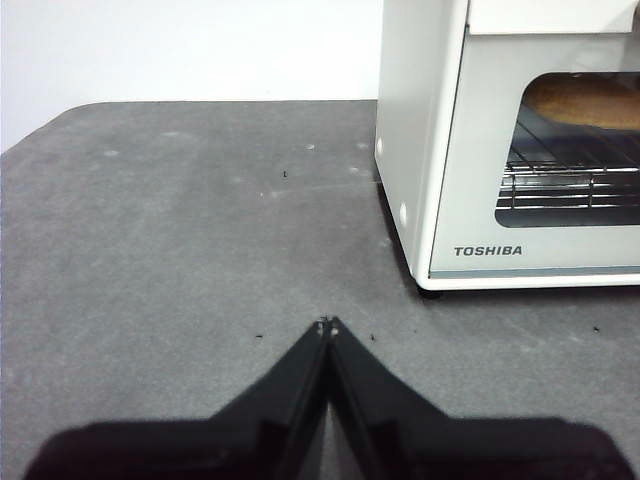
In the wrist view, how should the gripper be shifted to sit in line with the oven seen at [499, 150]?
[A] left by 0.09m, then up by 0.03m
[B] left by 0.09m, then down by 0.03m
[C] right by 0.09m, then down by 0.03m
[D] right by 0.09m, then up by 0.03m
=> D
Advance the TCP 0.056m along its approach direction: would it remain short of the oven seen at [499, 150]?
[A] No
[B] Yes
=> B
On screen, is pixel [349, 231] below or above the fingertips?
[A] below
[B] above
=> B
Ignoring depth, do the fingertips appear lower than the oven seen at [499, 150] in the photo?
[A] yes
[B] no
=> A
